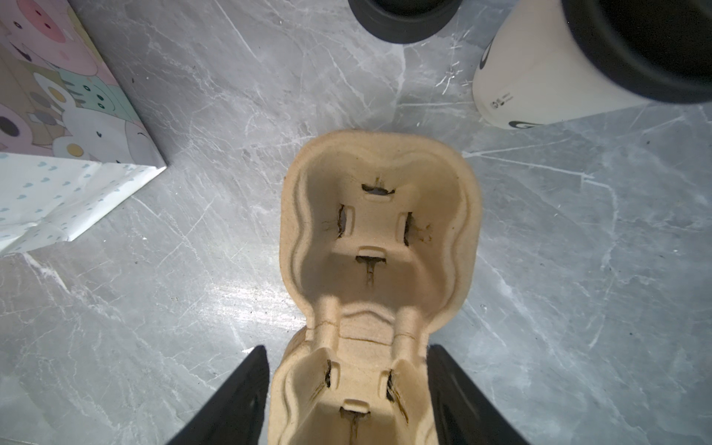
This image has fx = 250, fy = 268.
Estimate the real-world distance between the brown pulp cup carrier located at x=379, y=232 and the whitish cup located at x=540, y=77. About 0.114 m.
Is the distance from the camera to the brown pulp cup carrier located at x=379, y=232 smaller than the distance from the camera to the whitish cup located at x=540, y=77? No.
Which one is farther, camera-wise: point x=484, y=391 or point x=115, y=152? Point x=484, y=391.
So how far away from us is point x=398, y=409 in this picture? About 0.173 m.
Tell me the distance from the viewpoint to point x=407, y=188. About 0.168 m.
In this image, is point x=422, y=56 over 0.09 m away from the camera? Yes.
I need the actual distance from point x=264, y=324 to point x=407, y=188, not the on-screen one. About 0.159 m.
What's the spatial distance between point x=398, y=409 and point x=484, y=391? About 0.087 m.
